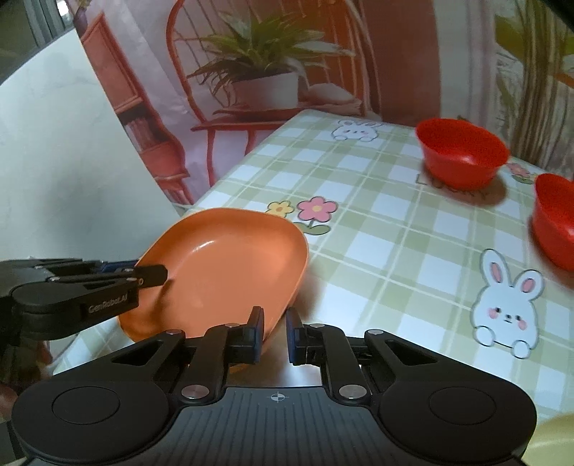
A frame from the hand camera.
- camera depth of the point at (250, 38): 15.3 inches
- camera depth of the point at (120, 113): 26.2 inches
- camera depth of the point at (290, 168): 13.9 inches
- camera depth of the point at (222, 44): 16.3 inches
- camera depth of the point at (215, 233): 9.7 inches
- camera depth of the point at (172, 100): 22.9 inches
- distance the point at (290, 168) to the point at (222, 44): 13.0 inches
